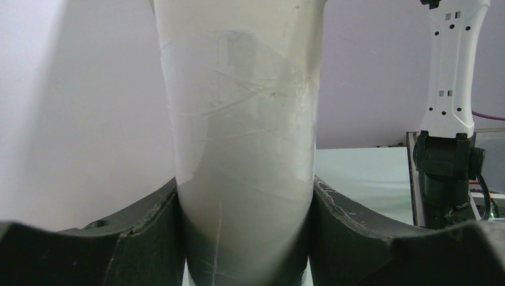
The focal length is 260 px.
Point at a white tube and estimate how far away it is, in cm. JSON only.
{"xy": [240, 46], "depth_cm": 7.5}
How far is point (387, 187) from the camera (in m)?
0.55
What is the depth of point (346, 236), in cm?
7.8
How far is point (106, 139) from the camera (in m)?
0.72
